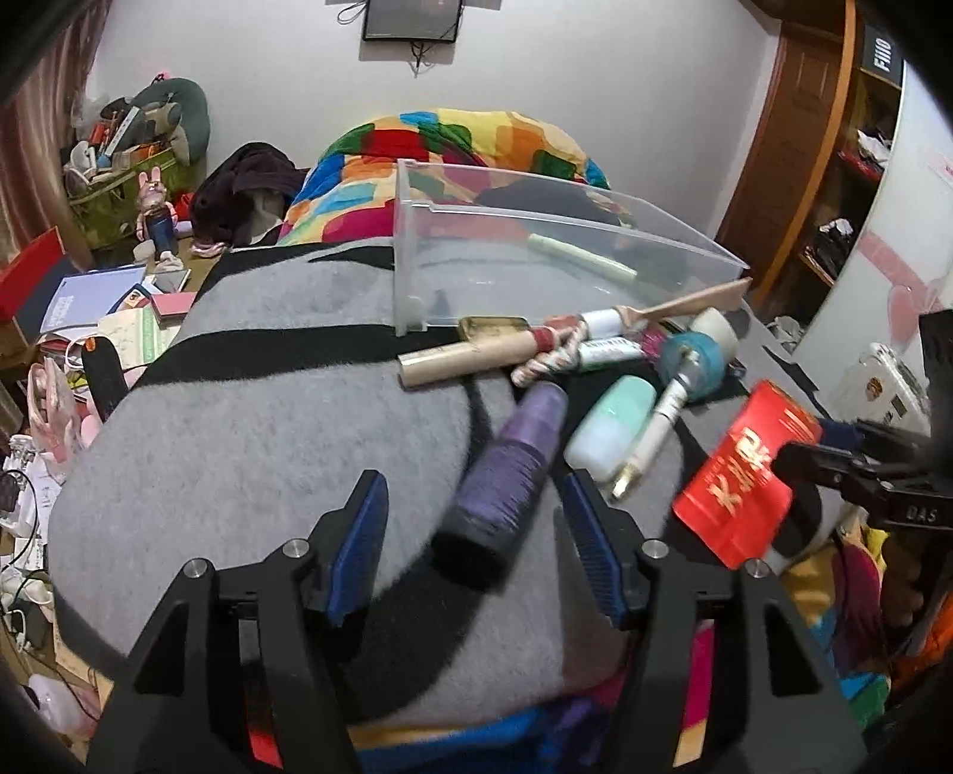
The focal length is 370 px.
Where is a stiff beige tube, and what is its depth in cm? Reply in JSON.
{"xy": [424, 367], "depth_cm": 16.6}
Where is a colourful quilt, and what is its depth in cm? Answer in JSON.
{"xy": [345, 200], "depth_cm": 58.1}
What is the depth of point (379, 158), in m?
0.68
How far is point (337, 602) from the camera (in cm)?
6.2
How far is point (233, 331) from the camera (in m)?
0.18
